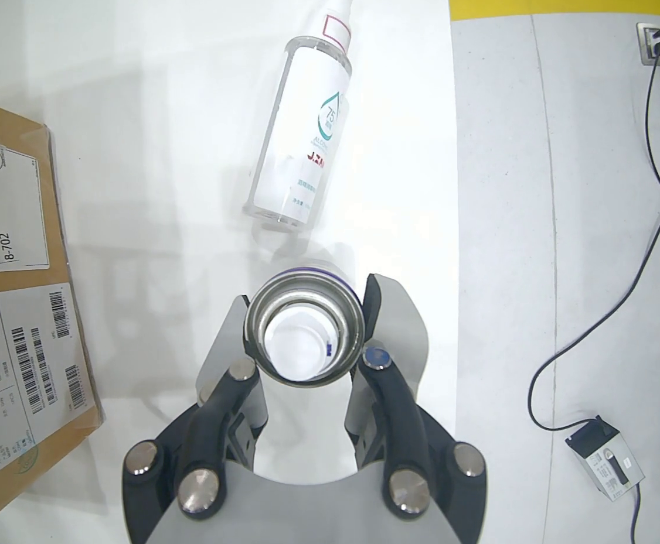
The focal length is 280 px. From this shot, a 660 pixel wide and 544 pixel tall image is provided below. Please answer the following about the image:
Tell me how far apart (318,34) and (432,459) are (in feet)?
0.61

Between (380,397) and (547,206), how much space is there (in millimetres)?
895

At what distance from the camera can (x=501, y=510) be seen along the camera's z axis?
81.8cm

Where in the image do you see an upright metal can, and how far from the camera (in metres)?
(305, 350), 0.082 metres

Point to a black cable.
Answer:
(621, 303)

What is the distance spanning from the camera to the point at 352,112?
0.598 ft

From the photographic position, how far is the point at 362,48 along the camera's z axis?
17.7 cm

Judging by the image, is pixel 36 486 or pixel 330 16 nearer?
pixel 330 16

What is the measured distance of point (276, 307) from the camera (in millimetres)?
93

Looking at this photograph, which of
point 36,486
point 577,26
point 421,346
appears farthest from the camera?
point 577,26

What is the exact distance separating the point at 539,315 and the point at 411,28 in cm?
84.0

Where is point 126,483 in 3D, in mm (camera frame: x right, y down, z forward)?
(-47, 50, 59)

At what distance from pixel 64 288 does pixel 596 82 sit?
3.792 ft

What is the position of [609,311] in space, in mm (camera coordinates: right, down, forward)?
(780, 112, 766)

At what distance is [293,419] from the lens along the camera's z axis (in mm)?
212

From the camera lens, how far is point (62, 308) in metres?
0.19

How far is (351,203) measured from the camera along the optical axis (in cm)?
19.0

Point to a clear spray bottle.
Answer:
[300,144]

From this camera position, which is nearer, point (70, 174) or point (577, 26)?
point (70, 174)

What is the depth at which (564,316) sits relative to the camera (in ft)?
2.52
